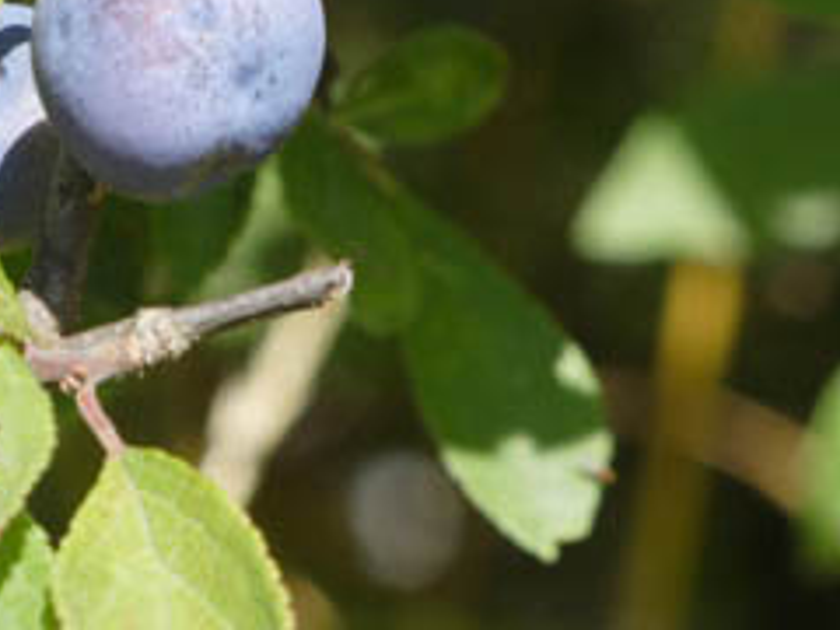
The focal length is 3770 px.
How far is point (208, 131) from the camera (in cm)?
25.1
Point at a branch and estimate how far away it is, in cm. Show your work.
Position in the image: (180, 327)
Edges: (33, 369), (355, 274)
Size in pixels = sqrt((355 - 33)**2 + (369 - 274)**2) = 336 px
Actual size ~ 2.3 cm
Distance = focal length * actual size / size in pixels = 3770 * 2.3 / 336 = 25.8 cm
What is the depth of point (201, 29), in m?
0.249
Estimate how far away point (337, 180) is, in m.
0.332
